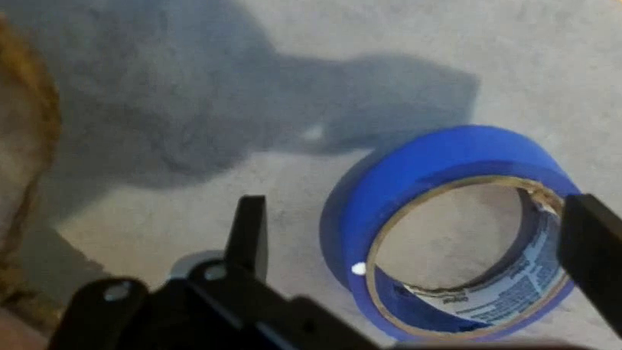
Prompt: How far off is the blue masking tape at <449, 155> from whoever took this picture?
Response: It's about 20.2 cm away.

Prompt: Compared to the surface at <167, 312>, how much farther from the lens is the surface at <469, 243>?
Response: Around 13.2 cm deeper.

Prompt: If I'm looking through this camera, how far away is the surface at <571, 247>?
Response: The surface at <571, 247> sits about 15.5 cm away.

Prompt: How much distance separates the camera from the surface at <518, 14>?
Response: I'd estimate 19.0 cm.

Prompt: Range to the surface at <76, 227>?
Response: That's 22.2 cm.

Prompt: Estimate the distance between the camera and the surface at <414, 161>.
Response: 20.5 cm, roughly.

